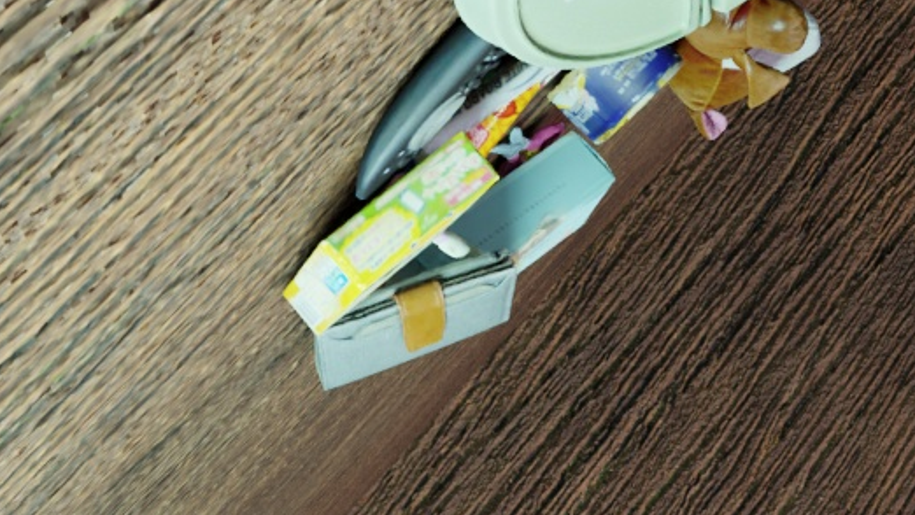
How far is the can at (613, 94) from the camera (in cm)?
107.1
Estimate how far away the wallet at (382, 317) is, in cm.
101.5
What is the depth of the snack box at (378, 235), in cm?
78.9
